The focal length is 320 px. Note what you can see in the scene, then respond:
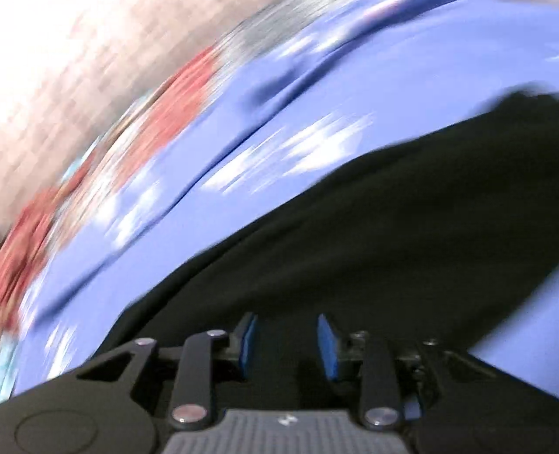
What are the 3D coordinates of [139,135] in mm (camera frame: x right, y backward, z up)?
(-362, -776, 241)

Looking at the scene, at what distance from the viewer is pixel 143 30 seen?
112.5 cm

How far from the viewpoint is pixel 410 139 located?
11.23 inches

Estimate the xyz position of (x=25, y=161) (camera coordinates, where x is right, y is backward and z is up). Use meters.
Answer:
(-1.268, -1.247, 0.345)

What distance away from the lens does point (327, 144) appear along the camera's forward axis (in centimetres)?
39.6

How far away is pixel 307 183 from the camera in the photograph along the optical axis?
36.6cm

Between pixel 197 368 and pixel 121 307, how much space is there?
48.4 cm

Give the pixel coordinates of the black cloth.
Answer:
[402,242]

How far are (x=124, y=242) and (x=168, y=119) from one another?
30.8 centimetres

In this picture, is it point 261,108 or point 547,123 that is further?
point 261,108

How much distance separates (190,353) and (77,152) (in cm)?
160.0

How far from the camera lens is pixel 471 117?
0.261 m

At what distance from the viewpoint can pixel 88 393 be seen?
0.055 metres

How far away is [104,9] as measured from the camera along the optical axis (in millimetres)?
1010

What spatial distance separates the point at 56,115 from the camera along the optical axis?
118.7 centimetres

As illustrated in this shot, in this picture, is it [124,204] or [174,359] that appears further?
[124,204]

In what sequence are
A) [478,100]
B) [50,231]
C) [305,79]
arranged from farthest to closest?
[50,231] → [305,79] → [478,100]

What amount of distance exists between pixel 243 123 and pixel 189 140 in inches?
5.23
